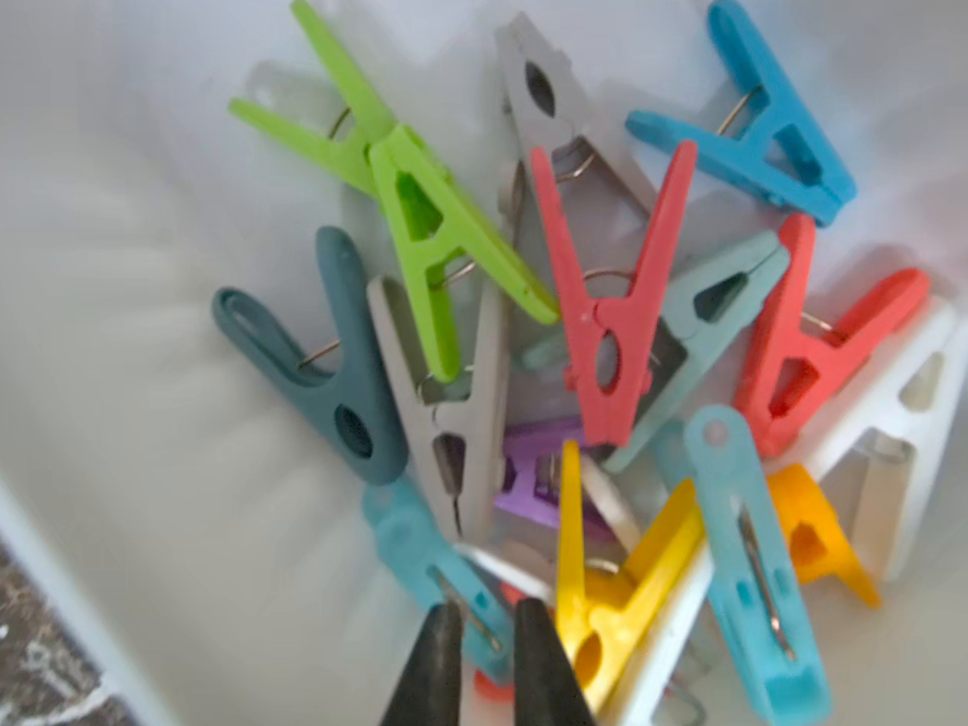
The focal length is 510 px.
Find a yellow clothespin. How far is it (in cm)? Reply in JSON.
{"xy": [606, 606], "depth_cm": 10.5}
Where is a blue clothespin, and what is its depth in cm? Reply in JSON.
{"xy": [424, 562], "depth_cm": 11.8}
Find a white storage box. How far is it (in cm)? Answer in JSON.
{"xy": [21, 193], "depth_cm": 9.4}
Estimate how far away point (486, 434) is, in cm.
10.8
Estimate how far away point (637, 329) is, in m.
0.095
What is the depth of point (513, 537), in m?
0.127
